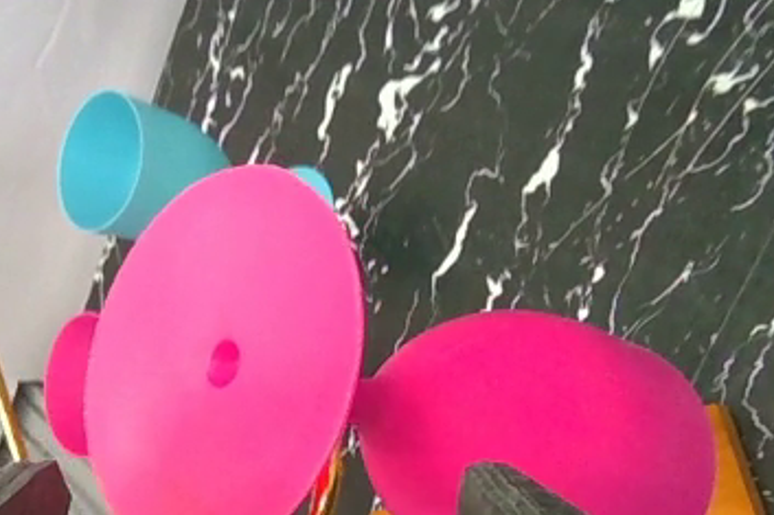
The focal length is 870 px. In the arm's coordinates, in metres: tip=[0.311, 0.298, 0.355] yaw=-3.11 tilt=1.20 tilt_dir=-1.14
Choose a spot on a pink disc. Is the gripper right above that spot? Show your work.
Pink disc: pixel (226, 342)
Spot straight below the gripper: (253, 475)
Offset right in the image ≈ -0.011 m
Offset up in the image ≈ 0.025 m
Image right, in the arm's axes = (cos(yaw), sin(yaw)) = (cos(-3.11), sin(-3.11)) = (-1.000, -0.032)
Image up, in the arm's axes = (-sin(yaw), cos(yaw)) = (0.032, -1.000)
Move = offset right × image right + offset up × image up = -0.011 × (-1.000, -0.032) + 0.025 × (0.032, -1.000) = (0.012, -0.025) m
Target = tip + move = (0.311, 0.298) + (0.012, -0.025) = (0.323, 0.273) m
Distance to move = √(0.012² + (-0.025)²) = 0.028 m
Lined up (within 0.02 m)? 0.028 ≥ 0.02, so no
